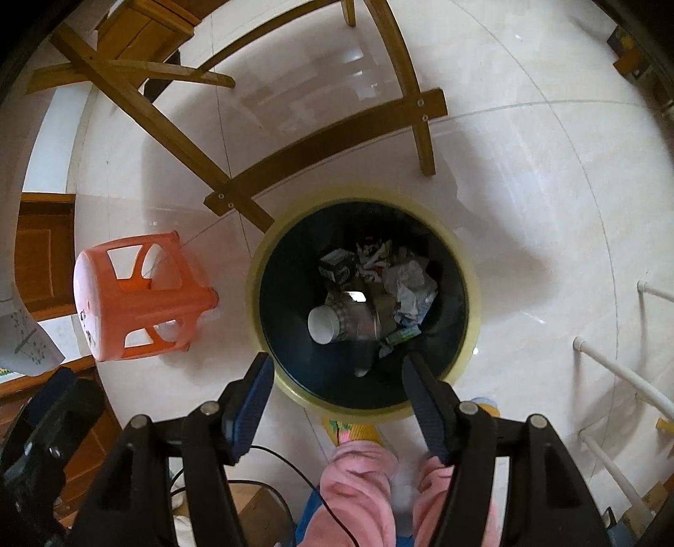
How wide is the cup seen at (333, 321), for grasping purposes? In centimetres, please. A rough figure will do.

6 centimetres

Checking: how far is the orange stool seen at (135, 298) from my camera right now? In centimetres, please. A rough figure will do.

40 centimetres

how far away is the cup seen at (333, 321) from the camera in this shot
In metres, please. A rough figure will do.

0.35 metres

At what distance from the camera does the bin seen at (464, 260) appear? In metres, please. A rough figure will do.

0.20 metres

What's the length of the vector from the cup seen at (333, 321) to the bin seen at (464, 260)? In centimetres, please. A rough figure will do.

20 centimetres

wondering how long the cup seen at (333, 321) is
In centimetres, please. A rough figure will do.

10 centimetres

